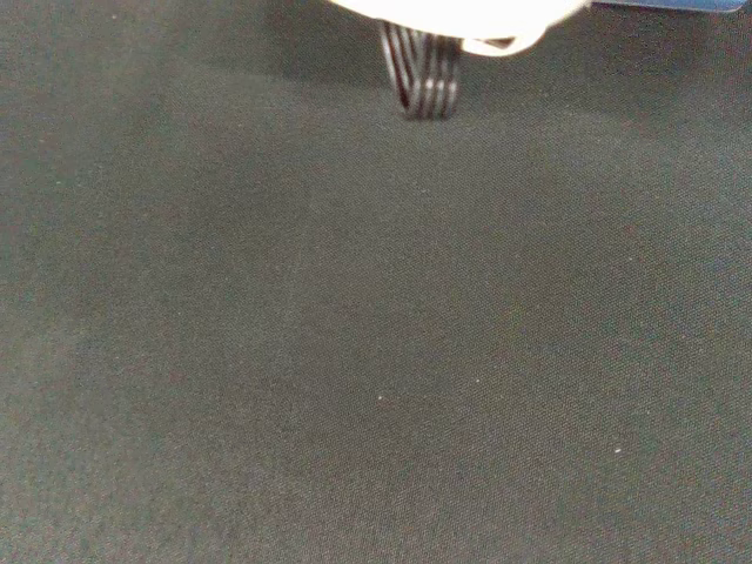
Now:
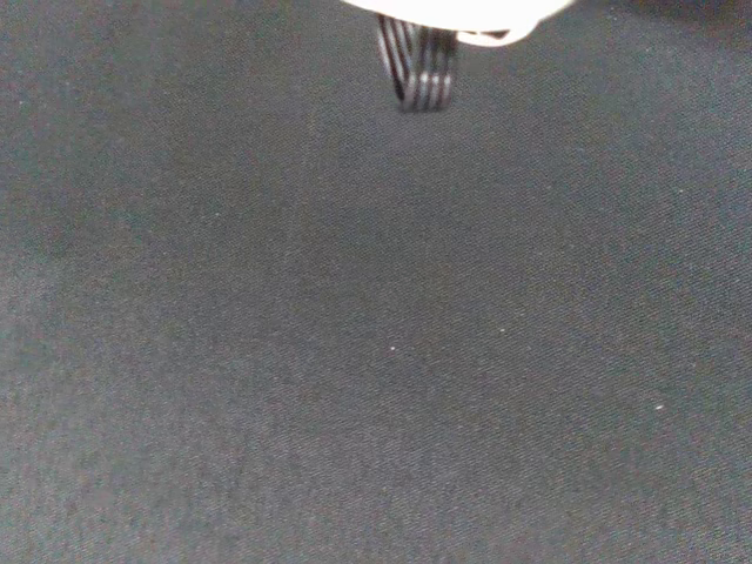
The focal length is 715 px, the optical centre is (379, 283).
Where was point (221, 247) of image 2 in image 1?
[229, 308]
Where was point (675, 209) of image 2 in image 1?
[626, 275]
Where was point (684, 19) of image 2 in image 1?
[629, 114]
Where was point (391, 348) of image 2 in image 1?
[379, 397]
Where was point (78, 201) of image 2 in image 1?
[104, 268]
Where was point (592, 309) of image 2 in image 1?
[557, 362]
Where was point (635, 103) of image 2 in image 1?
[589, 185]
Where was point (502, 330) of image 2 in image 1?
[477, 381]
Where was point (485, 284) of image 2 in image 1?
[462, 340]
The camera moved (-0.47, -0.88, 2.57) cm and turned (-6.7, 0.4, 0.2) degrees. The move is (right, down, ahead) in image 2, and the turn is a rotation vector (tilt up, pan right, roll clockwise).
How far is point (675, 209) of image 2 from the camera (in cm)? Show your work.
Match in image 1: (626, 275)
Lens distortion: small
With the camera's turn undone = (626, 275) rotated by (6.7, -0.4, -0.2) degrees = (622, 190)
Disparity in x = 622 − 675 = -53 px
Pixels from centre = 622 − 379 = 243 px
Depth = (focal length × move right − pixels from centre × move ahead) / disparity = (715 × (-0.47) − 243 × 2.57) / (-53) = (-336.05 − 624.51) / (-53) = -960.56 / (-53) = 18.1 cm
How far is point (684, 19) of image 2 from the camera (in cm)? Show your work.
Match in image 1: (629, 114)
Lens distortion: small
With the camera's turn undone = (629, 114) rotated by (6.7, -0.4, -0.2) degrees = (631, 22)
Disparity in x = 631 − 684 = -53 px
Pixels from centre = 631 − 379 = 252 px
Depth = (focal length × move right − pixels from centre × move ahead) / disparity = (715 × (-0.47) − 252 × 2.57) / (-53) = (-336.05 − 647.64) / (-53) = -983.69 / (-53) = 18.6 cm
